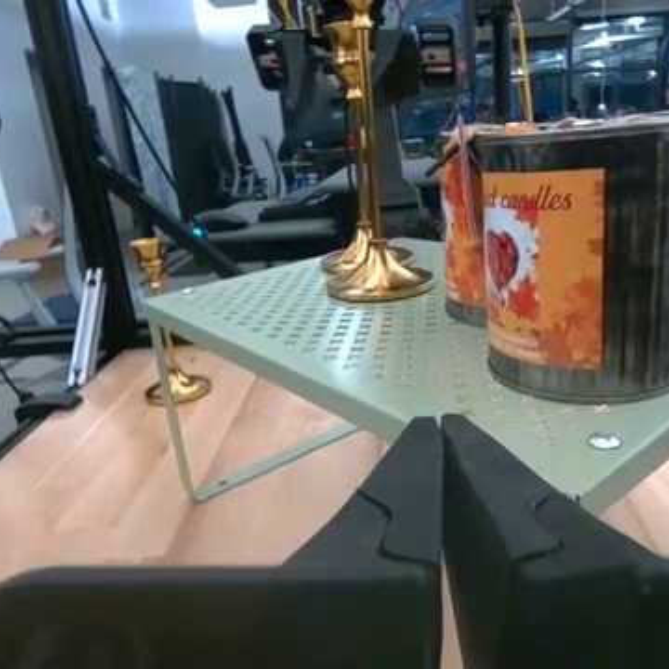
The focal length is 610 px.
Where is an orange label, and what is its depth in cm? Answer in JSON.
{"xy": [545, 205], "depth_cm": 17.0}
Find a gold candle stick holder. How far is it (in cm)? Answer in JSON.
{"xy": [190, 383], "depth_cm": 63.4}
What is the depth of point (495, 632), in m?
0.069
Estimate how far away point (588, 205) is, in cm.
16.5
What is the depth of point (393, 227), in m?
0.721
